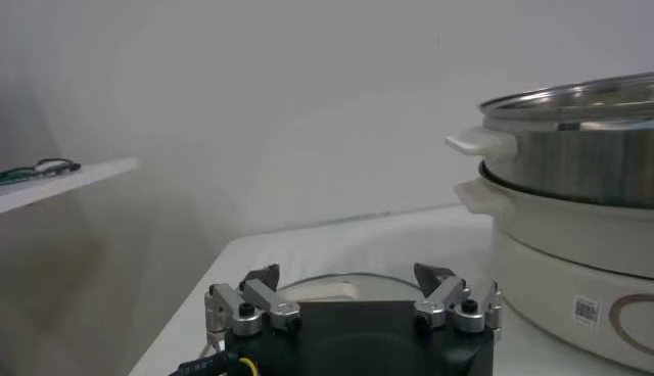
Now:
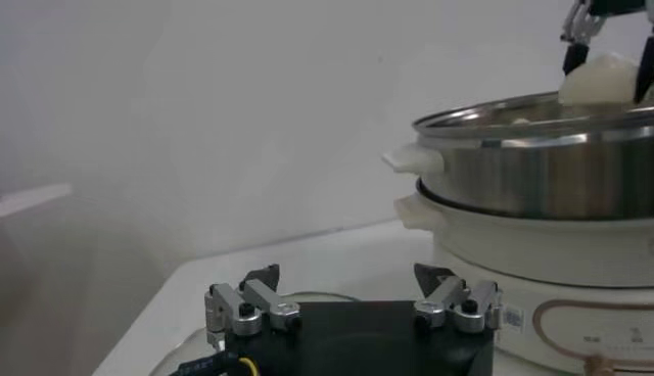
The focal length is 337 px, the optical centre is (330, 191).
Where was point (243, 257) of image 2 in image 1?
[292, 239]
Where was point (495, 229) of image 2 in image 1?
[569, 216]
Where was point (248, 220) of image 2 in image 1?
[298, 202]
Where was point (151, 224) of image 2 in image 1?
[207, 201]
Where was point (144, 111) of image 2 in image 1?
[204, 94]
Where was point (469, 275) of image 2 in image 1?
[535, 263]
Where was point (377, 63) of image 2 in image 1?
[435, 46]
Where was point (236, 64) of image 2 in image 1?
[292, 48]
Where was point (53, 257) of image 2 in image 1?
[120, 228]
